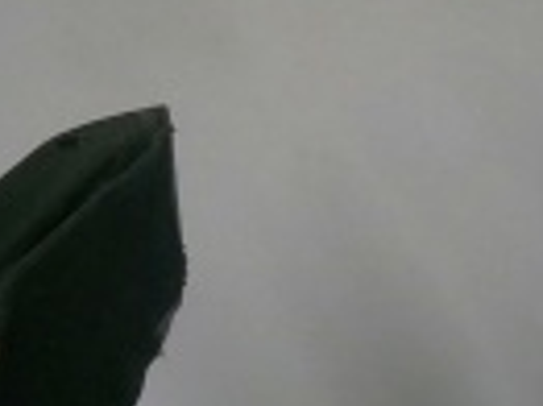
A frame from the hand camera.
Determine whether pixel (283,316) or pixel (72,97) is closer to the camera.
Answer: pixel (283,316)
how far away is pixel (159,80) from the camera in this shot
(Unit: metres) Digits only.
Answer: 0.213
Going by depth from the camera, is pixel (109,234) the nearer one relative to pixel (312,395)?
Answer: yep
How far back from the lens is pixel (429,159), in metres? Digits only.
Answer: 0.183
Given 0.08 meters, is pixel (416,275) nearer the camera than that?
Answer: nope
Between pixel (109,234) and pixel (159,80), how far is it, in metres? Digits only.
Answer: 0.133
